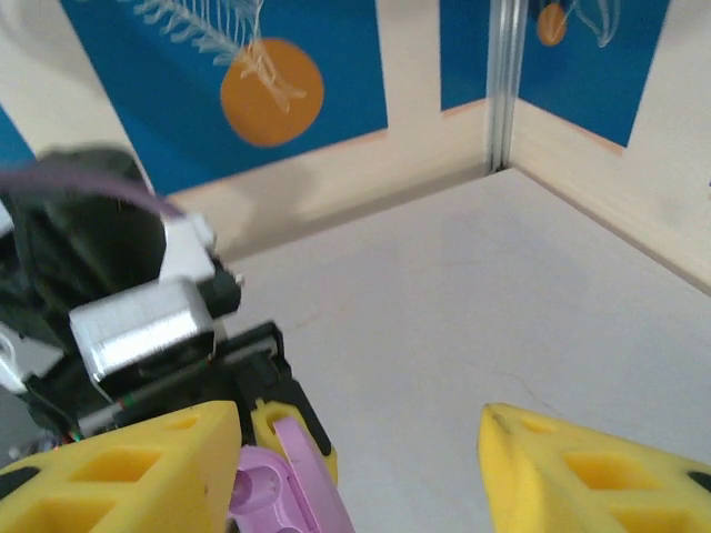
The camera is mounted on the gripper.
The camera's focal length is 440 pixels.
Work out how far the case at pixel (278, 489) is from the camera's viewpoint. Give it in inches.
Approximately 6 in.
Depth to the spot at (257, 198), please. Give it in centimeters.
Approximately 77 cm.
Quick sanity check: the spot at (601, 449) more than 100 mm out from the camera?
no
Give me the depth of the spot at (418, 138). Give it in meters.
It's roughly 0.83 m from the lens.
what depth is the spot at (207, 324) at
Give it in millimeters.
It's 153 mm away.
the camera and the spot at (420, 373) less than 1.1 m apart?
yes
